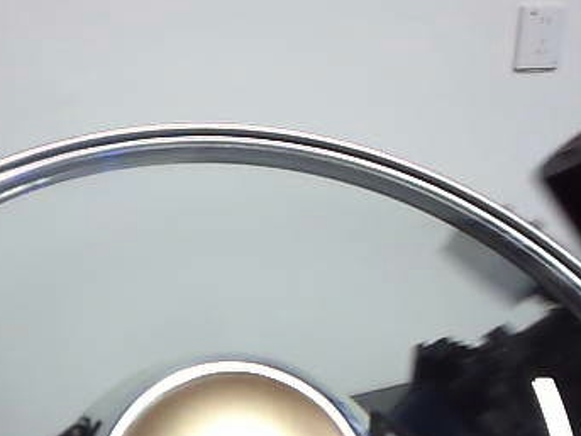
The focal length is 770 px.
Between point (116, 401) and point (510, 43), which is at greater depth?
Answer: point (510, 43)
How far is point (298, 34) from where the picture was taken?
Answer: 38.4 in
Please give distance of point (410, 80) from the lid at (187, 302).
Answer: 16.8 in
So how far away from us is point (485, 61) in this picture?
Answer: 44.5 in
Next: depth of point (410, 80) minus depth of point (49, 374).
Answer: 7.5 in
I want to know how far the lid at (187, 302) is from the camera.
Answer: 37.7 in
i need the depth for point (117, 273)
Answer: 35.7 in
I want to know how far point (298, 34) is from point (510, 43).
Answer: 13.6 in
